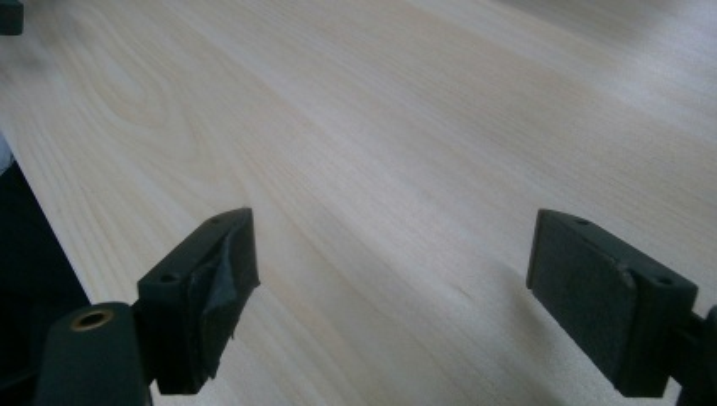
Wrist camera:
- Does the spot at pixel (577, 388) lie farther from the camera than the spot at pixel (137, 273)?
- No
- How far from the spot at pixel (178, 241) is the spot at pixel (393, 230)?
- Just about 84 mm.
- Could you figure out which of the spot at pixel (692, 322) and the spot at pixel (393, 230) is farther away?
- The spot at pixel (393, 230) lies farther out.
